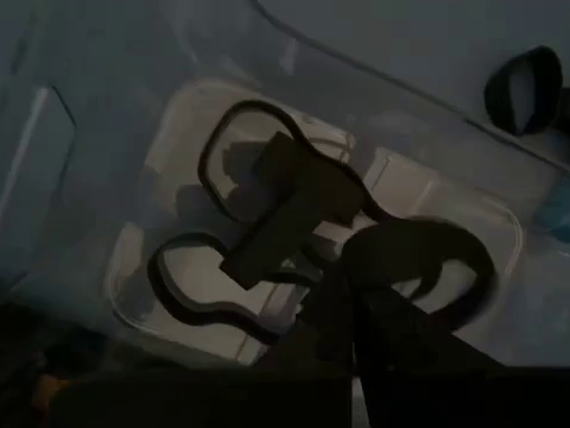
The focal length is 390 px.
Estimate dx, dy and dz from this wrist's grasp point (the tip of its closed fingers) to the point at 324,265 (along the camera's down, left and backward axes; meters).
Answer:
(0.008, -0.002, -0.099)

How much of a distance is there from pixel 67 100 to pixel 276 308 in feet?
0.510

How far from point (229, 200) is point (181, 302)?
0.060m

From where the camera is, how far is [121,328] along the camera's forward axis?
0.223 meters

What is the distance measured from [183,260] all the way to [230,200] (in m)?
0.044

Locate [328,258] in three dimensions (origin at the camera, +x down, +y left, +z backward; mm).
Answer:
(24, -24, -206)

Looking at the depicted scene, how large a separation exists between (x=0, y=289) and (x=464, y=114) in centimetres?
27.5

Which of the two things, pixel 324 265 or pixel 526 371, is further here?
pixel 324 265

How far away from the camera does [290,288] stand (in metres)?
0.223

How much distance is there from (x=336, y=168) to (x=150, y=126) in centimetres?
10.0

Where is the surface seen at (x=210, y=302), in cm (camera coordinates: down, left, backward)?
(5.1, 4.2, -22.4)

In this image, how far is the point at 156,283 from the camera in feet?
0.676

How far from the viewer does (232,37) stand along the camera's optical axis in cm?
20.5

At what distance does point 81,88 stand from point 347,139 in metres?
0.141

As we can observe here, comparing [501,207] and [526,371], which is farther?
[501,207]

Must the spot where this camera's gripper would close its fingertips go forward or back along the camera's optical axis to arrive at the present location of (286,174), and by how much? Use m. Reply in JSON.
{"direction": "forward", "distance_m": 0.083}

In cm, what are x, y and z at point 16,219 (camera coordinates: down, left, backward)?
(0.3, 13.9, -21.1)

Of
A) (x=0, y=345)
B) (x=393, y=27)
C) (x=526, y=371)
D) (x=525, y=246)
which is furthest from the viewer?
(x=525, y=246)

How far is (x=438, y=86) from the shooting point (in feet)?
0.707

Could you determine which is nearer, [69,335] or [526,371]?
[526,371]

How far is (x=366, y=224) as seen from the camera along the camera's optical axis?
0.701ft

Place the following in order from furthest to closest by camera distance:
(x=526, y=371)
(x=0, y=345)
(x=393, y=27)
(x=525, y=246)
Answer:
(x=525, y=246) > (x=393, y=27) > (x=0, y=345) > (x=526, y=371)

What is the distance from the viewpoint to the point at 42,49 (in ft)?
0.656

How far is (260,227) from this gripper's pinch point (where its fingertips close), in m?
0.090

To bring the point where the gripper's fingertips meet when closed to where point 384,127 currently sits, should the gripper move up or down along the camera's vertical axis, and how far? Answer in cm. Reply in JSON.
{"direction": "up", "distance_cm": 6.9}

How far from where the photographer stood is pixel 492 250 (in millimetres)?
230

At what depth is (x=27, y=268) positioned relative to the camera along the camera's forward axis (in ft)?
0.704
